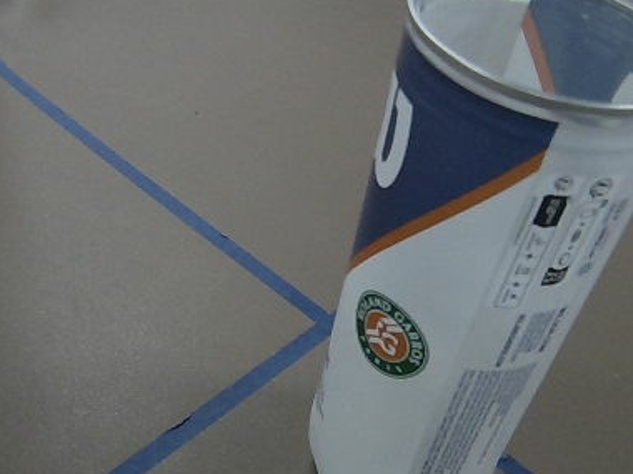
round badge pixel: (392, 336)
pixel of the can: (487, 273)
